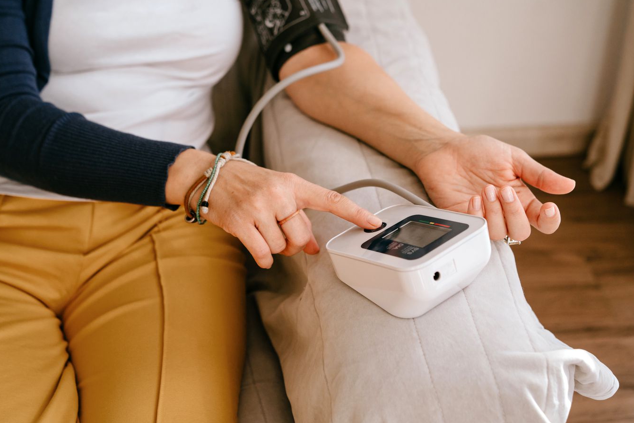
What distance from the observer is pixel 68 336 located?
0.70 metres

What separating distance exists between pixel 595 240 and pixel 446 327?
113 cm

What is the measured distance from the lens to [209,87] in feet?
2.95

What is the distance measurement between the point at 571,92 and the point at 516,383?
4.72ft

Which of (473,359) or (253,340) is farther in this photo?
(253,340)

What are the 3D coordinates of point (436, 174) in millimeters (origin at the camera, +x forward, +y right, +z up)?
(653, 152, 46)

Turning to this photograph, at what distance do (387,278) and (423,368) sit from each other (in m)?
0.09

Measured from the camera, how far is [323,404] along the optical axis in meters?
0.53

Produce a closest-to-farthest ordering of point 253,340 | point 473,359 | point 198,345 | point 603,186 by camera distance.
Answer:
point 473,359 → point 198,345 → point 253,340 → point 603,186

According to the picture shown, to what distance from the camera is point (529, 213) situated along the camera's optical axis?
1.96 feet

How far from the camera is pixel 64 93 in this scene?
758 millimetres

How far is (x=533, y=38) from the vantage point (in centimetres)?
154

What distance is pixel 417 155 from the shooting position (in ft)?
2.24

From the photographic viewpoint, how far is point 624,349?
3.77ft

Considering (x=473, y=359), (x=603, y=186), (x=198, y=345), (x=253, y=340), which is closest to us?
(x=473, y=359)

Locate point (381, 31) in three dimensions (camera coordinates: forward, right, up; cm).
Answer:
(94, 12, 33)

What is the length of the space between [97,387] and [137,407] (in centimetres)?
6

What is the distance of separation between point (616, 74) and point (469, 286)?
1.41m

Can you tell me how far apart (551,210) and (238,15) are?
23.1 inches

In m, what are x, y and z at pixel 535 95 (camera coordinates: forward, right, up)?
(1.64, 0.70, 0.37)

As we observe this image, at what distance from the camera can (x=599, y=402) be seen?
1.06m

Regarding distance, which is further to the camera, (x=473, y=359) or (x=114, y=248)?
(x=114, y=248)

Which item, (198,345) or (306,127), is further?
(306,127)
